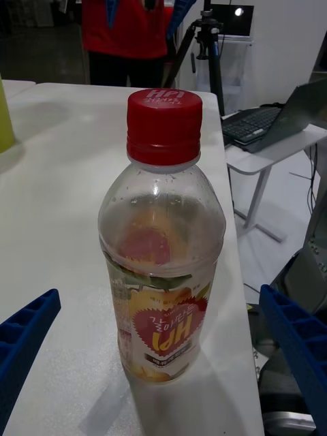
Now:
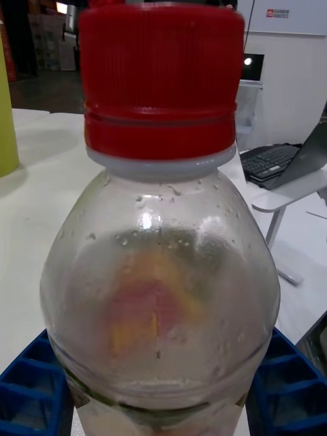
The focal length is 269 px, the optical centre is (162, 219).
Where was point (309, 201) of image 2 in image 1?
[297, 161]
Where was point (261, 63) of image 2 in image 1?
[250, 16]
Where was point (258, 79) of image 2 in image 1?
[248, 34]
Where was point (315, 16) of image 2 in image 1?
out of view
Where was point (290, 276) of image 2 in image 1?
[274, 233]
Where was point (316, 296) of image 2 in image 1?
hidden
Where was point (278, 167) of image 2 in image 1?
[261, 130]
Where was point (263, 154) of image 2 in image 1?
[248, 118]
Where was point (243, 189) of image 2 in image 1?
[221, 155]
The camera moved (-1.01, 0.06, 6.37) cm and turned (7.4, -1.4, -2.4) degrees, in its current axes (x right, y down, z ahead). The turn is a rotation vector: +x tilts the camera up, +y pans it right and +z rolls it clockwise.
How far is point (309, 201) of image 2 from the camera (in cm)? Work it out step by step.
Match in image 1: (297, 161)
Lens distortion: small
Corrected for the turn = (297, 161) rotated by (-7.4, 1.4, 2.4) degrees = (304, 202)
Shift in x = 304 - 309 = -5 px, too small to triangulate
Depth by eye: about 221.6 cm
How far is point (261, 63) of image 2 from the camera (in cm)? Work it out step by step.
Match in image 1: (250, 16)
Lens distortion: small
Corrected for the turn = (250, 16) rotated by (-7.4, 1.4, 2.4) degrees = (257, 68)
Shift in y = 68 - 63 = 5 px, too small to triangulate
Depth by eye: about 224.8 cm
